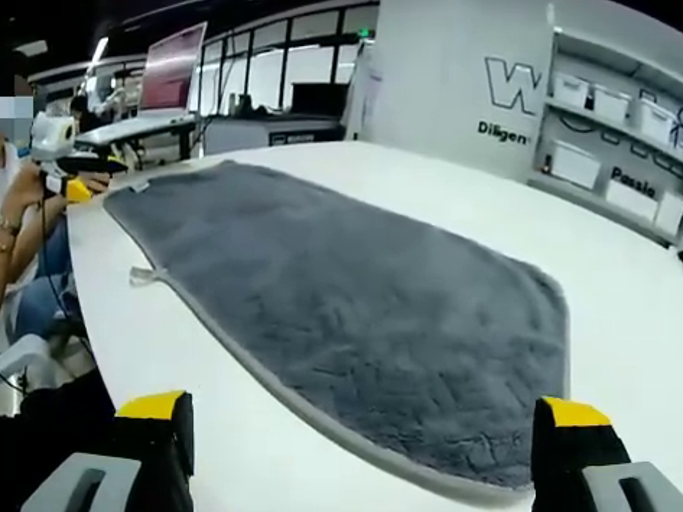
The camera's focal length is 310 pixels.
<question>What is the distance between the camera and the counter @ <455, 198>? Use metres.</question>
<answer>0.61 m</answer>
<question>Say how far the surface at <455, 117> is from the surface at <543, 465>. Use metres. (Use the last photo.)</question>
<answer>2.93 m</answer>
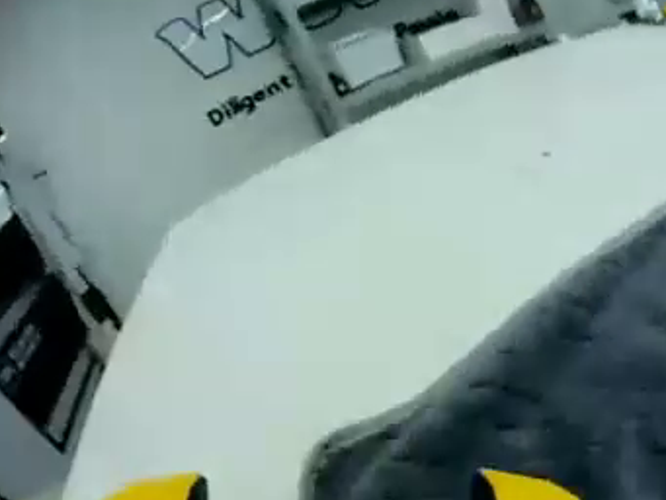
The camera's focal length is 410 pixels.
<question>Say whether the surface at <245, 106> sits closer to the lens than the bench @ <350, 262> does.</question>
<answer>no</answer>
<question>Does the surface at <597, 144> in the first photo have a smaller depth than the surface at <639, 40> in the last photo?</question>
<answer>no</answer>
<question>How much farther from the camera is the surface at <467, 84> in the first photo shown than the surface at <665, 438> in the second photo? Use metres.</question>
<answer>2.19 m</answer>
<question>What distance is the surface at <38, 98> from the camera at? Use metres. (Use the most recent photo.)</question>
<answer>1.88 m</answer>
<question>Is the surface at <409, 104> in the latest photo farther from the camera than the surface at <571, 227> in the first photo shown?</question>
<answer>yes</answer>
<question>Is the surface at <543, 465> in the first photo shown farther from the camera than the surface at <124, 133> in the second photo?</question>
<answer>no</answer>
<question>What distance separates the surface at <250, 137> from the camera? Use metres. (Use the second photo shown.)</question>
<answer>2.44 m</answer>
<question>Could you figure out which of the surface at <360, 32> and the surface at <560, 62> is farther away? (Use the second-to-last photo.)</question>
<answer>the surface at <360, 32></answer>
